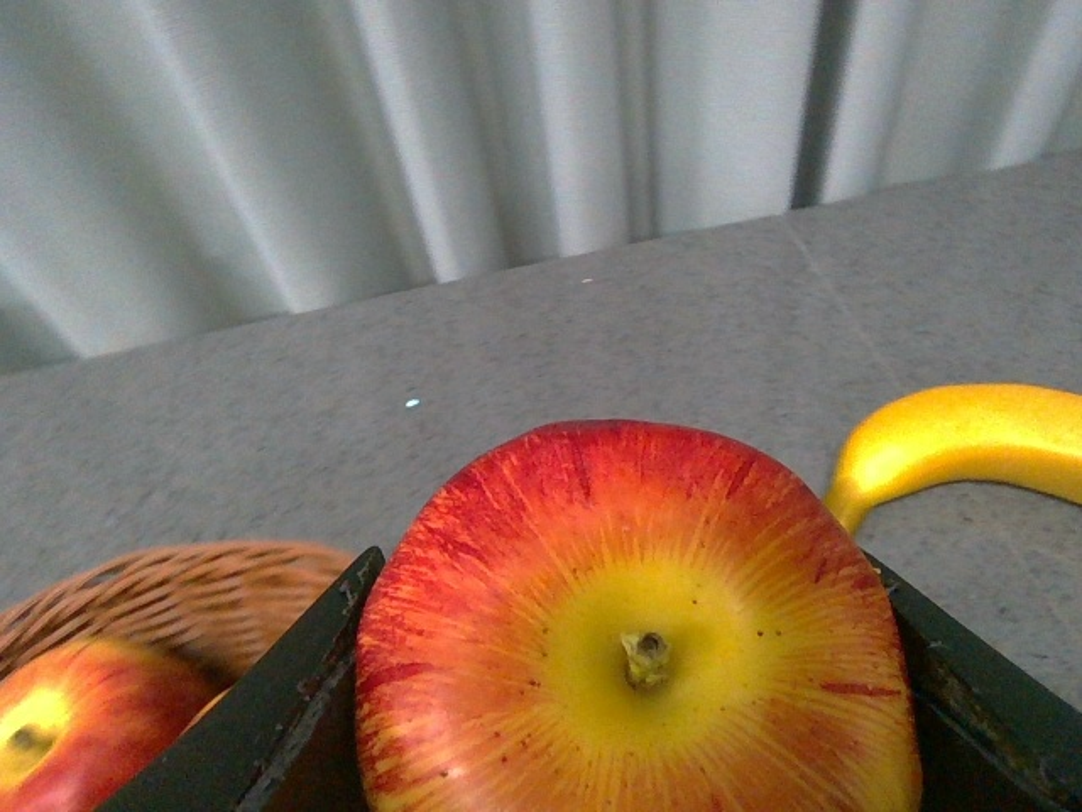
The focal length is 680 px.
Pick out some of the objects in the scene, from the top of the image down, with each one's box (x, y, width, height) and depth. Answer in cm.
1. white curtain: [0, 0, 1082, 370], 39.3 cm
2. yellow banana: [823, 382, 259, 153], 26.9 cm
3. brown wicker basket: [0, 540, 355, 145], 23.6 cm

